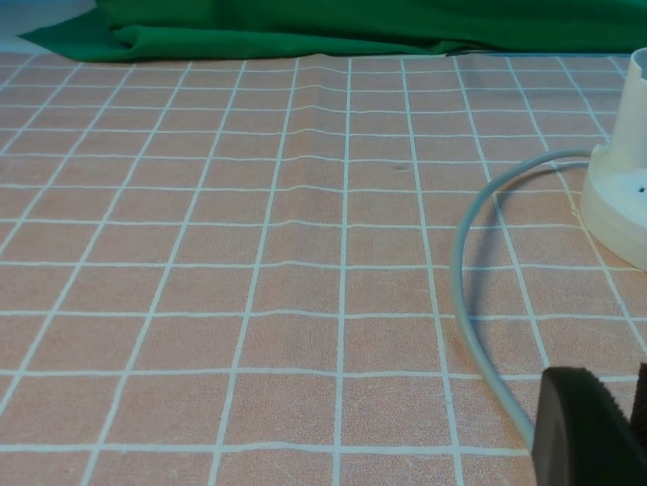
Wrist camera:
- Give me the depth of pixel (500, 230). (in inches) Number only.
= 15.0
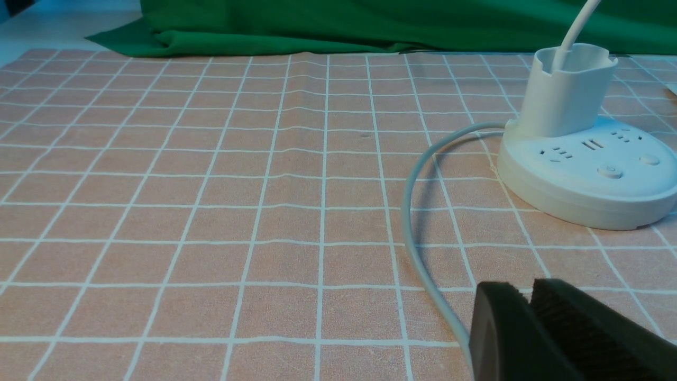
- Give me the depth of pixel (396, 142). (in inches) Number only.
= 17.2
